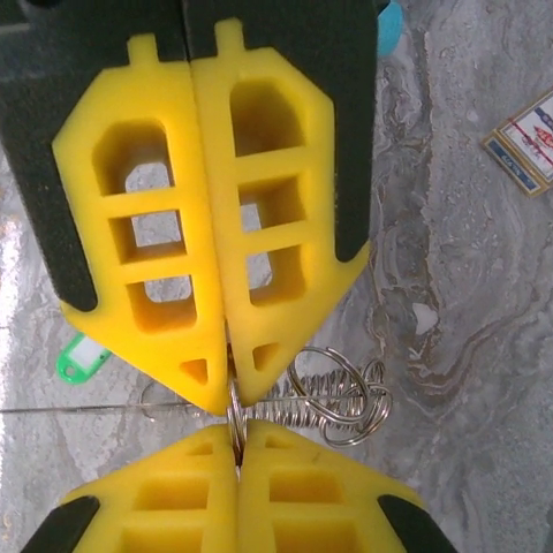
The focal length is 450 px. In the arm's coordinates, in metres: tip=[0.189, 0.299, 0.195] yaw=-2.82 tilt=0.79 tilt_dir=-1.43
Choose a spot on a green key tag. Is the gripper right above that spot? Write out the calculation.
Green key tag: pixel (82, 357)
Going straight down, the gripper lands at: (181, 437)
Offset right in the picture ≈ -0.059 m
Offset up in the picture ≈ 0.045 m
Picture right, in the arm's axes = (cos(yaw), sin(yaw)) = (cos(-2.82), sin(-2.82)) = (-0.949, -0.316)
Picture up, in the arm's axes = (-sin(yaw), cos(yaw)) = (0.316, -0.949)
Move = offset right · picture right + offset up · picture up = -0.059 · (-0.949, -0.316) + 0.045 · (0.316, -0.949) = (0.070, -0.024) m
Target = tip + move = (0.189, 0.299) + (0.070, -0.024) = (0.259, 0.275) m
Distance to move = √(0.070² + (-0.024)²) = 0.074 m
Lined up (within 0.02 m)? 0.074 ≥ 0.02, so no
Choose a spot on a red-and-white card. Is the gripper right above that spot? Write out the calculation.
Red-and-white card: pixel (540, 138)
Going straight down, the gripper lands at: (181, 437)
Offset right in the picture ≈ 0.266 m
Offset up in the picture ≈ 0.211 m
Picture right, in the arm's axes = (cos(yaw), sin(yaw)) = (cos(-2.82), sin(-2.82)) = (-0.949, -0.316)
Picture up, in the arm's axes = (-sin(yaw), cos(yaw)) = (0.316, -0.949)
Move = offset right · picture right + offset up · picture up = 0.266 · (-0.949, -0.316) + 0.211 · (0.316, -0.949) = (-0.186, -0.284) m
Target = tip + move = (0.189, 0.299) + (-0.186, -0.284) = (0.003, 0.015) m
Distance to move = √((-0.186)² + (-0.284)²) = 0.339 m
Lined up (within 0.02 m)? 0.339 ≥ 0.02, so no
